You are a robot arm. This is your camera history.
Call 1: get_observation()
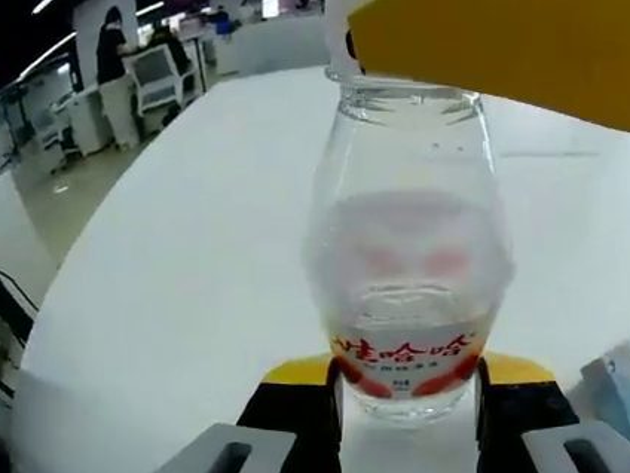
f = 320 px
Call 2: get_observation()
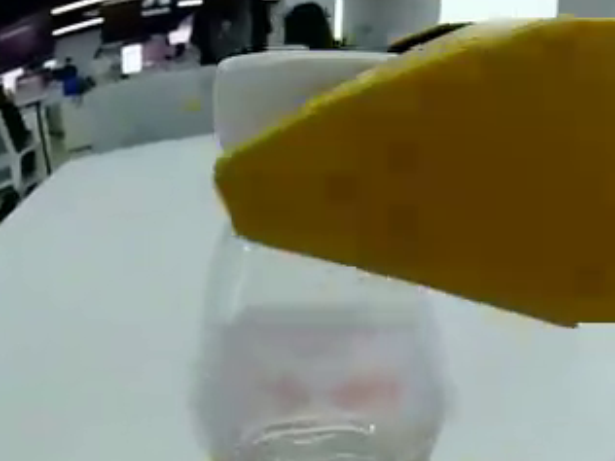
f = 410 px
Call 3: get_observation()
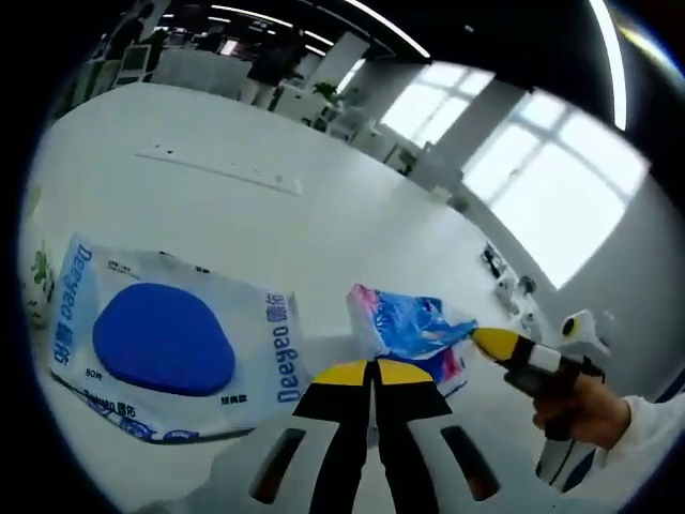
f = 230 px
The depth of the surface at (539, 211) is 169.4 cm.
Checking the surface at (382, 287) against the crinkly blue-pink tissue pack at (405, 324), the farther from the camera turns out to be the surface at (382, 287).
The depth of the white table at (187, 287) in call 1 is 24.2 cm.
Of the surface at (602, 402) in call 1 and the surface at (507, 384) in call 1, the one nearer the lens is the surface at (507, 384) in call 1.
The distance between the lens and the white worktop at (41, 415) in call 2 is 20.4 cm.
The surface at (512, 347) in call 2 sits 25.1 cm from the camera.
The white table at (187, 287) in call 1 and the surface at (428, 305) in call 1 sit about 21.7 cm from each other.
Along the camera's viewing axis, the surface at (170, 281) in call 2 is 34.2 cm out.
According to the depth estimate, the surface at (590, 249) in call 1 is 19.3 cm from the camera.
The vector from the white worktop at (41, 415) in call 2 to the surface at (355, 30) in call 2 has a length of 630.1 cm.
